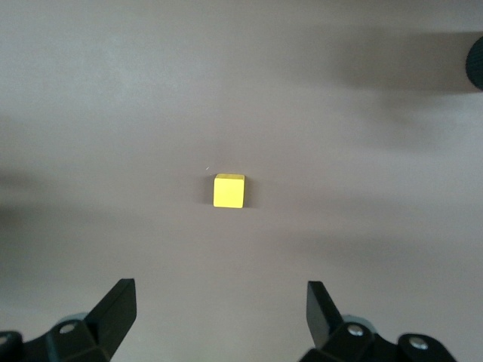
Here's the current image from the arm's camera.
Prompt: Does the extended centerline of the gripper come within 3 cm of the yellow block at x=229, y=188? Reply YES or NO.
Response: YES

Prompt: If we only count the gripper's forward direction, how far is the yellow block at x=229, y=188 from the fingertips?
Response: About 0.326 m.

